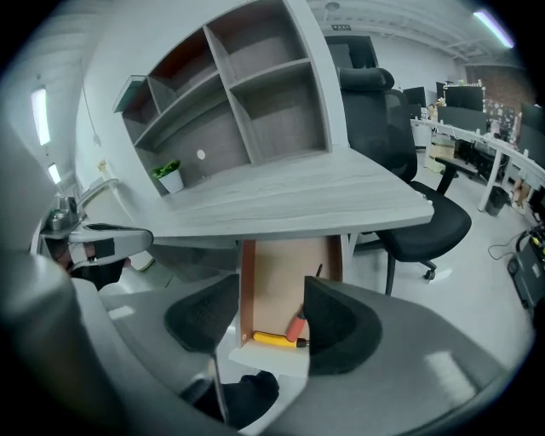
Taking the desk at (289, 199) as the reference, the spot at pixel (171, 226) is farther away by 2.4 inches.
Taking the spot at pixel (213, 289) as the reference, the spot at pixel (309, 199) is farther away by 4.7 inches.
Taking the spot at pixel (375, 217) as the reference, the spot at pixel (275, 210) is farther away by 2.6 inches.
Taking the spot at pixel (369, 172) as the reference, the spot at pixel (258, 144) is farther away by 10.9 inches.
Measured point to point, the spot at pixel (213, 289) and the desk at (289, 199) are 6.4 inches apart.
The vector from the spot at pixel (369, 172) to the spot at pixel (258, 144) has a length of 16.4 inches.
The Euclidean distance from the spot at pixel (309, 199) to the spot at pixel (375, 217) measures 3.6 inches.
